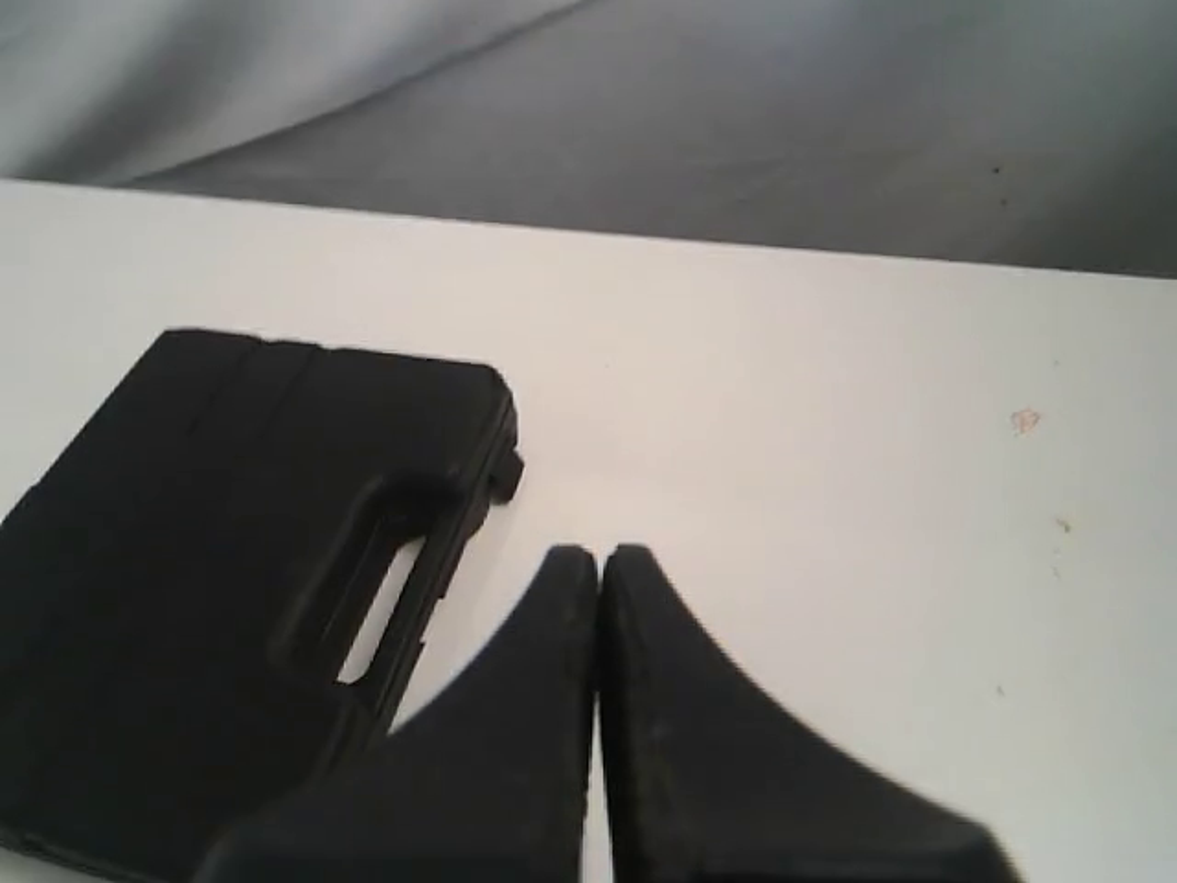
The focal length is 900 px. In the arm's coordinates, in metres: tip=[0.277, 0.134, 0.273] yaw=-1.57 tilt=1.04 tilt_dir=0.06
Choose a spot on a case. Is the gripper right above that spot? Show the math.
Case: at (205, 550)
Spot straight below the gripper: below the image
Offset right in the image ≈ -0.202 m
Offset up in the image ≈ 0.168 m
Image right, in the arm's axes = (cos(yaw), sin(yaw)) = (cos(-1.57), sin(-1.57)) = (0.001, -1.000)
Image up, in the arm's axes = (-sin(yaw), cos(yaw)) = (1.000, 0.001)
Move = offset right * image right + offset up * image up = -0.202 * (0.001, -1.000) + 0.168 * (1.000, 0.001) = (0.168, 0.202) m
Goal = tip + move = (0.277, 0.134) + (0.168, 0.202) = (0.445, 0.336) m
Length of the move = sqrt(0.168^2 + 0.202^2) = 0.263 m
Lined up (within 0.02 m)? 0.263 >= 0.02, so no
